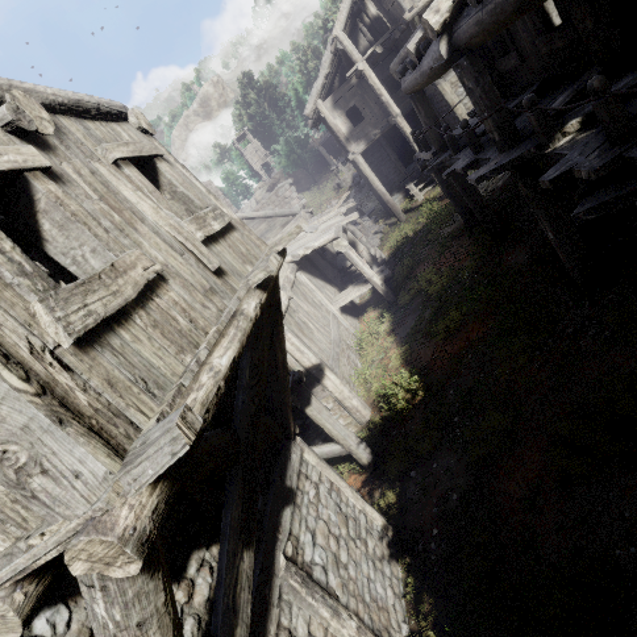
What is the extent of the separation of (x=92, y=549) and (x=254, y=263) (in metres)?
4.14

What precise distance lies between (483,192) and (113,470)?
684 inches

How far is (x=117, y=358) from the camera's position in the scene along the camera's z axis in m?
2.67

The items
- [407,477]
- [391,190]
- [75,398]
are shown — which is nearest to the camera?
[75,398]

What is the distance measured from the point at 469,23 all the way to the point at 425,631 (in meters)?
9.03

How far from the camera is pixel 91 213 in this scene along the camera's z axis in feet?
11.3

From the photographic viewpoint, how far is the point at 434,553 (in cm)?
763

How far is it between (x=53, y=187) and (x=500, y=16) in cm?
552

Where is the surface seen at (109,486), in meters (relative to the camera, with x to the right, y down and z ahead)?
(-0.99, 0.78, 2.05)

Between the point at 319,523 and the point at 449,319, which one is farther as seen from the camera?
the point at 449,319

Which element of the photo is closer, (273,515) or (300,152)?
(273,515)

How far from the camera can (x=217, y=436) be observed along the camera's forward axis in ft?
14.0

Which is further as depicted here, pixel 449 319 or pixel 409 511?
pixel 449 319

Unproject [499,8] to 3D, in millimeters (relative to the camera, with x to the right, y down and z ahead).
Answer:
(2231, -3829, 4925)

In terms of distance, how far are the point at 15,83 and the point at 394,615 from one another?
8616mm

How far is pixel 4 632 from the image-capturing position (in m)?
2.35

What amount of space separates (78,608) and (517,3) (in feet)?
24.6

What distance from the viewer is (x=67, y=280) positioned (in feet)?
20.8

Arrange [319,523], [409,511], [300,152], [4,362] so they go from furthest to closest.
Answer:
[300,152], [409,511], [319,523], [4,362]

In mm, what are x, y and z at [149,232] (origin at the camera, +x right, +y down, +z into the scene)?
(-1614, -830, 3906)

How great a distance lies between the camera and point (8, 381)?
196 cm

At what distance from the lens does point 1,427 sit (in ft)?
6.19

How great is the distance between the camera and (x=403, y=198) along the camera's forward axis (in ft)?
80.9
